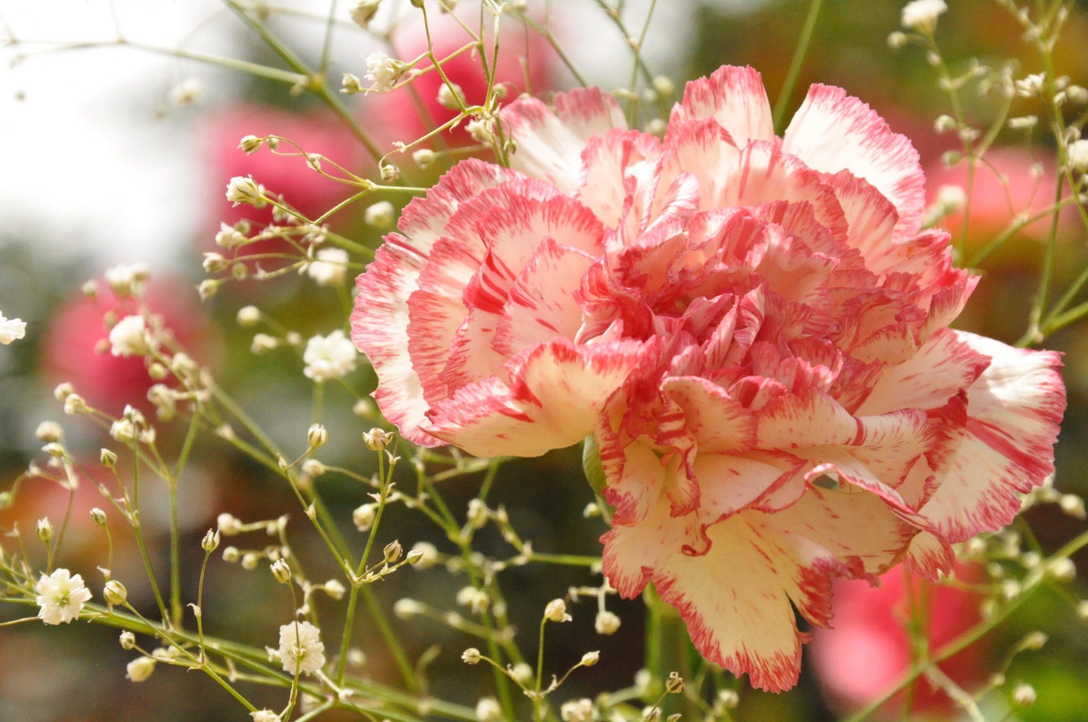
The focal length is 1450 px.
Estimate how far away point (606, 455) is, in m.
0.142
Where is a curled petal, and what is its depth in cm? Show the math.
Location: (858, 150)
Opposite edges: (802, 103), (924, 203)
Apparent span = √((924 - 802)² + (203 - 103)²) = 158 px
Physical span ≈ 1.7 cm
Distance = focal length × physical span / apparent span = 1450 × 1.7 / 158 = 15.6 cm
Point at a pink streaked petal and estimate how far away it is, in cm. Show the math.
Location: (534, 399)
Opposite edges: (432, 434), (643, 347)
Apparent span = √((643 - 432)² + (434 - 347)²) = 228 px
Physical span ≈ 2.2 cm
Distance = focal length × physical span / apparent span = 1450 × 2.2 / 228 = 14.0 cm
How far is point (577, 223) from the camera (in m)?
0.151
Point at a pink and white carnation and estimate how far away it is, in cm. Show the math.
Location: (717, 349)
Opposite edges: (407, 208), (1021, 490)
Apparent span = √((1021 - 407)² + (490 - 208)²) = 676 px
Physical span ≈ 6.9 cm
Distance = focal length × physical span / apparent span = 1450 × 6.9 / 676 = 14.8 cm
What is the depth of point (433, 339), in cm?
15.1
